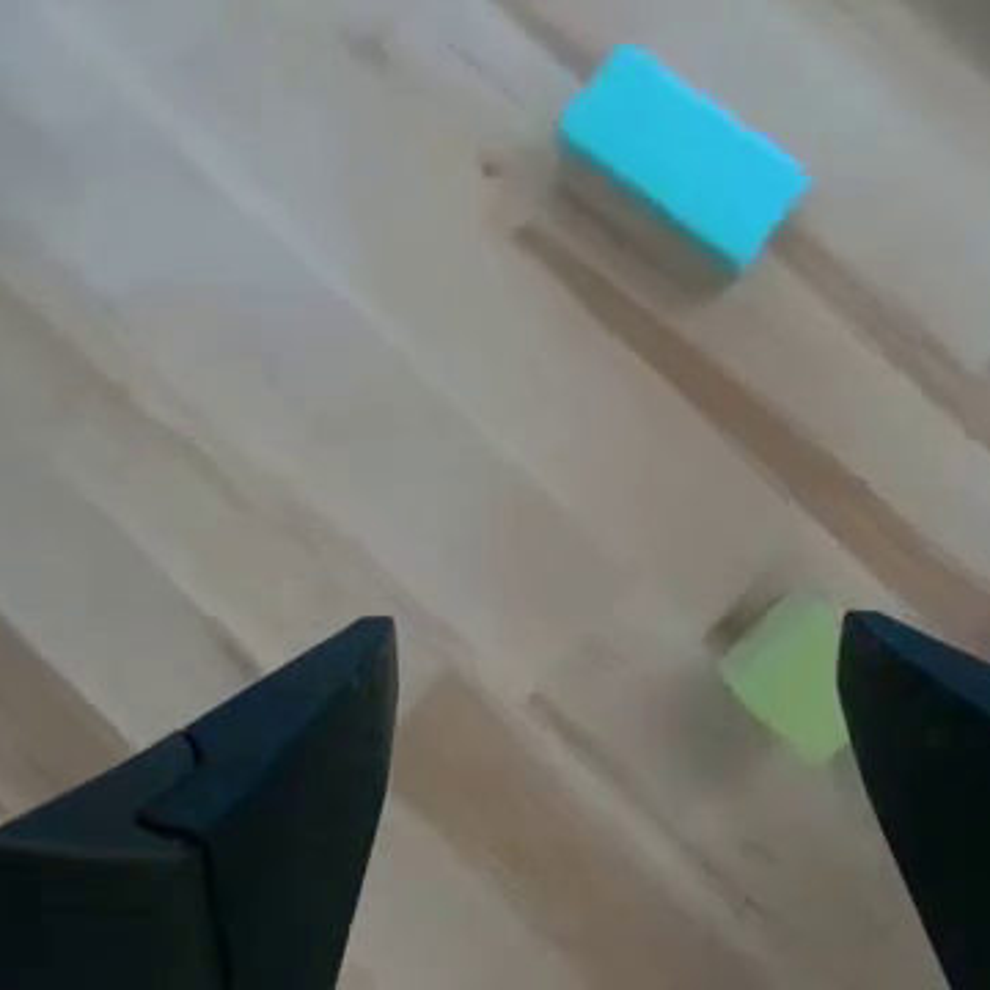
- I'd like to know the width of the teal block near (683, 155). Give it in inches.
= 1.2
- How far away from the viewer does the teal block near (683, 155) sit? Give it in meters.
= 0.226
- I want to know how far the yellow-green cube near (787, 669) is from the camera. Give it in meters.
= 0.212
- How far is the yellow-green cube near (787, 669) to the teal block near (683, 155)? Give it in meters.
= 0.131
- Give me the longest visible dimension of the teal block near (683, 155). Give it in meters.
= 0.060
